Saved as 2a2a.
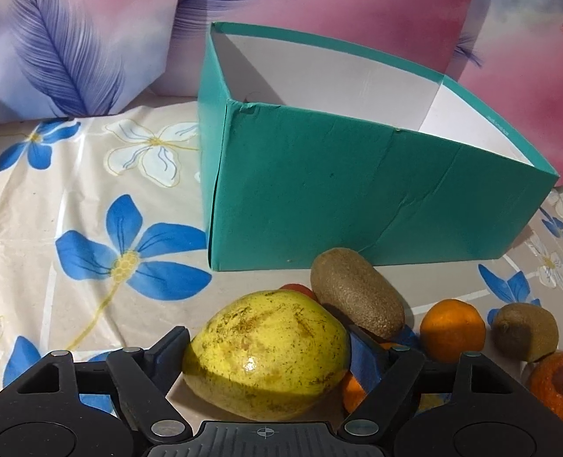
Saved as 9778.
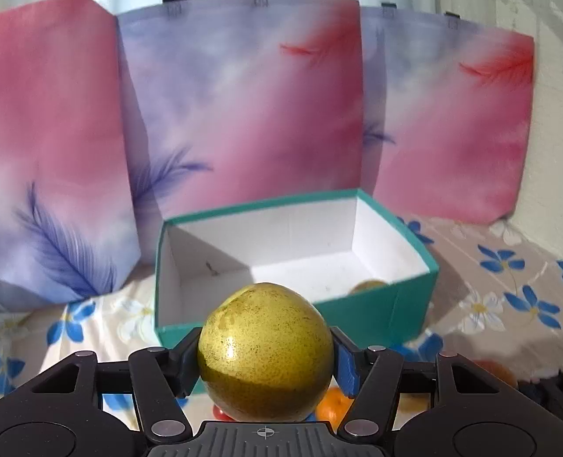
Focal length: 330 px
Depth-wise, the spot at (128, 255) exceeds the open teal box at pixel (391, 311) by 0.135 m.
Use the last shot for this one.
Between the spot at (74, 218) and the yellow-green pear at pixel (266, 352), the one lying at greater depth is the spot at (74, 218).
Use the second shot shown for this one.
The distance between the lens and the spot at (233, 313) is 0.113 m.
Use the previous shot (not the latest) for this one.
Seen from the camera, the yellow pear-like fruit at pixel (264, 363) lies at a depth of 0.104 m.
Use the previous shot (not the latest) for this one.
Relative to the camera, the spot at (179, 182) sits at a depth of 0.248 m.
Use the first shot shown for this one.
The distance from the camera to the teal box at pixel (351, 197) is 0.169 m.
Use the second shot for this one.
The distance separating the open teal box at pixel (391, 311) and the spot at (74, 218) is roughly 0.428 m.
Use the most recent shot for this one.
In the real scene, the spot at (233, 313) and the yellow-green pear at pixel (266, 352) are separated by 0.020 m, point to point.
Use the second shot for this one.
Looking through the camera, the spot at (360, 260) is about 0.503 m away.
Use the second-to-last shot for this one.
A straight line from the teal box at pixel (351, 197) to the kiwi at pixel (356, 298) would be 0.052 m long.
